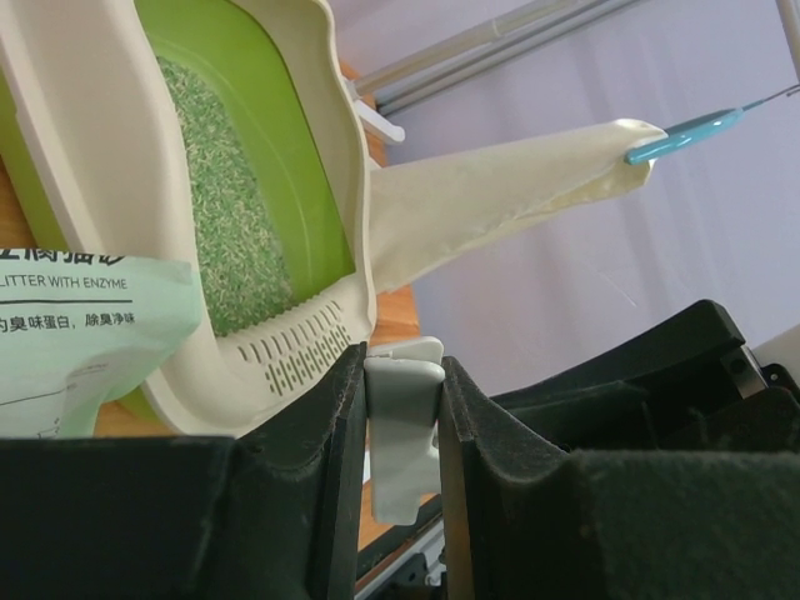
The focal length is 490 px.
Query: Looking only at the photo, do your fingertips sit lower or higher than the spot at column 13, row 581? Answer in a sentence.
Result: The fingertips are higher in the photo.
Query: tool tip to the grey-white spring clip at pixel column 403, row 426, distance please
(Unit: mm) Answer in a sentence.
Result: The gap is 18 millimeters.
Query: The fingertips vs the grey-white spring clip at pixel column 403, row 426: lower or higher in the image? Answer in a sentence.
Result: In the image, the fingertips appear higher than the grey-white spring clip at pixel column 403, row 426.
